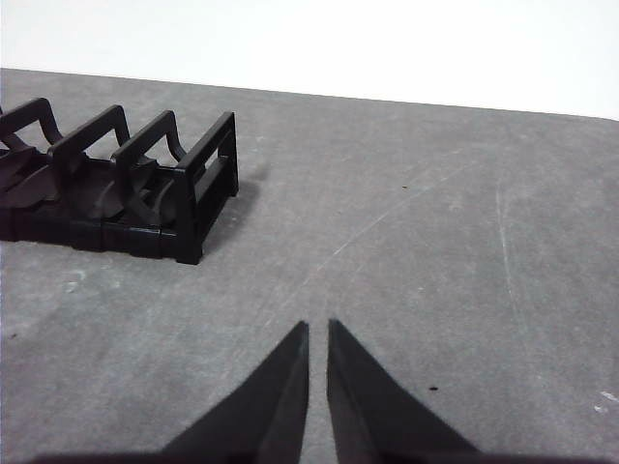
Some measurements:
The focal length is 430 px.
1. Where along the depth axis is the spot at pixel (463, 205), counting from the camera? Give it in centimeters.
42.3 cm
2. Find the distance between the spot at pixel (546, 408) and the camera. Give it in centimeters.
24.0 cm
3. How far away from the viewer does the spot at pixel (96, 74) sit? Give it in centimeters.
70.6 cm
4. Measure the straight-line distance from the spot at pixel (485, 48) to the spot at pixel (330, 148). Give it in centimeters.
30.1 cm
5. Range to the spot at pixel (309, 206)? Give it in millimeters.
405 mm
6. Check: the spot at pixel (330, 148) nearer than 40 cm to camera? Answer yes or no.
No
